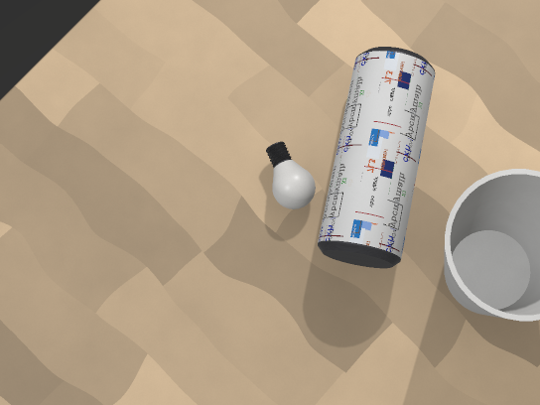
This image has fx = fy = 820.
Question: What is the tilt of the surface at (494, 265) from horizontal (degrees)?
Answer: 0°.

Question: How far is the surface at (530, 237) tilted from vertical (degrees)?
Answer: 8°.

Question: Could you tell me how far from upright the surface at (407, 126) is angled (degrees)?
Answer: 56°.

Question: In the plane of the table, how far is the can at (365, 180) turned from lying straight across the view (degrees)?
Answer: 78°.

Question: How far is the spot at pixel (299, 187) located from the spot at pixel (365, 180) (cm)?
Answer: 4.9 centimeters.

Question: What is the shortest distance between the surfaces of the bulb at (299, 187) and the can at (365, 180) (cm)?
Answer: 1.1 centimeters.

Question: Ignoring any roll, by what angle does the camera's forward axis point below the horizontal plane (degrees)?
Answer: 76°.

